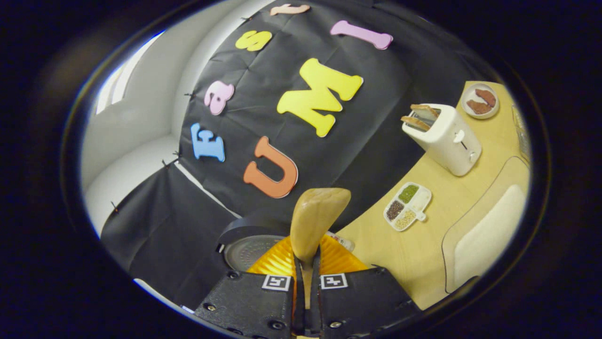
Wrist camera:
The range from the camera to the point at (x=352, y=96) is 0.53 metres.
From the viewpoint of this photo, the spoon at (x=314, y=219) is 0.09 metres away.
Comparing the point at (x=383, y=151) and the table at (x=414, y=254), the smaller distance from the camera belongs to the table at (x=414, y=254).
Between the point at (x=377, y=175) and the point at (x=330, y=275), the one that comes first in depth is the point at (x=330, y=275).
The picture puts the point at (x=307, y=174) at a depth of 0.71 metres.
The depth of the point at (x=201, y=246) is 0.77 metres.
The camera sees the point at (x=398, y=150) at a depth of 0.55 metres.
